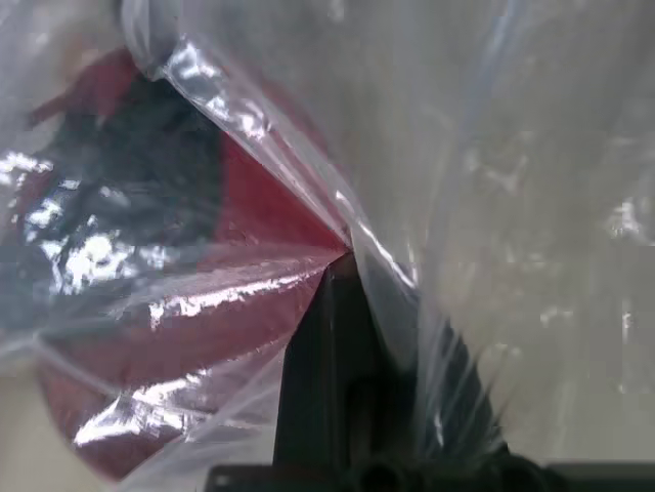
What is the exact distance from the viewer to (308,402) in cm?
6.3

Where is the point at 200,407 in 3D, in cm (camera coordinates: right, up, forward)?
(-4.2, -5.3, 13.4)

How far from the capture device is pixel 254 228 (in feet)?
0.426

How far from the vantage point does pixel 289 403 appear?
65 mm

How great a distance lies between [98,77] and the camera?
0.172 meters

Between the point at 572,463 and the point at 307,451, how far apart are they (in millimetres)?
35

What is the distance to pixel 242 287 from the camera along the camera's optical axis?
129mm

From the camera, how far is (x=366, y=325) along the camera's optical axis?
0.235 ft

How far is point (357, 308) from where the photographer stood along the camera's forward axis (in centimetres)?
7.3

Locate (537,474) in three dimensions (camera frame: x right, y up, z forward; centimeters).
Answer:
(2.6, -2.8, 4.9)

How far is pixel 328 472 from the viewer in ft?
0.174

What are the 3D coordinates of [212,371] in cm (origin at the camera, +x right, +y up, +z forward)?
(-3.9, -4.1, 13.5)

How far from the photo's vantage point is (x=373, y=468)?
5.0cm

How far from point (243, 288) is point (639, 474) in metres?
0.104
